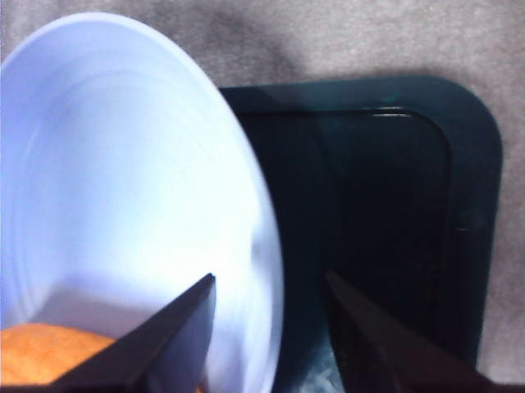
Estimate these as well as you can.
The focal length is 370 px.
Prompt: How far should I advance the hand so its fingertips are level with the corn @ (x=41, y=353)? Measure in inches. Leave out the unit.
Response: 0.6

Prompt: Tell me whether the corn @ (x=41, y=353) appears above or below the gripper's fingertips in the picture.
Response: below

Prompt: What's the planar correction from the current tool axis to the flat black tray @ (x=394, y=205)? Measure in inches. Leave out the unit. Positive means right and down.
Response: [1.6, -1.0]

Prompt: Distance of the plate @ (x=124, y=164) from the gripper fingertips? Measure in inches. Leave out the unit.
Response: 3.8

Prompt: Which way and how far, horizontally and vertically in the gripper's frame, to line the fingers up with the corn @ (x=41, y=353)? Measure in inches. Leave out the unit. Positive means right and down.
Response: [-3.8, 1.8]

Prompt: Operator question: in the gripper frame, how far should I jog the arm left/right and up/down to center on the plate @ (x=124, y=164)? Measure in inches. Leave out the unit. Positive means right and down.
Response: [-2.7, -0.9]

